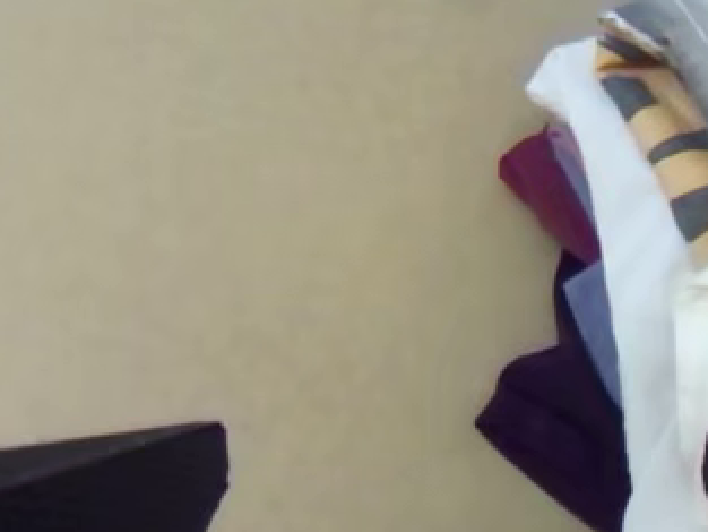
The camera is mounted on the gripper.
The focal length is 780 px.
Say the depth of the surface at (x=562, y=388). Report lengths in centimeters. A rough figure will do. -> Around 34 centimeters
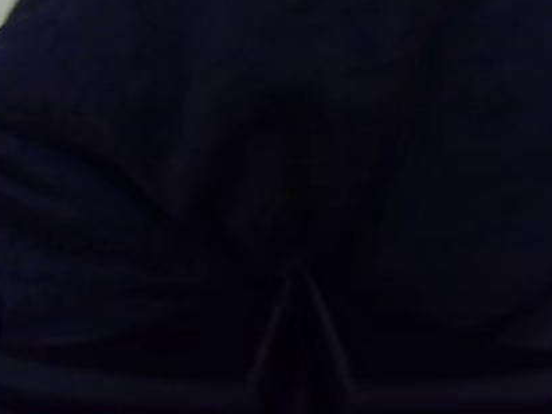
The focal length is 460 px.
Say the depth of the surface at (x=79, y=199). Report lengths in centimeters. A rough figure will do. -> Around 10 centimeters
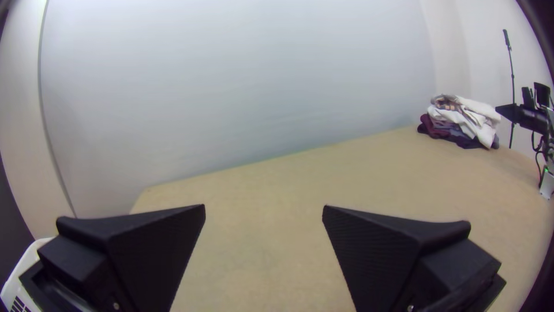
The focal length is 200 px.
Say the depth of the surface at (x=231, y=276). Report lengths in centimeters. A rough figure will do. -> Around 20 centimeters
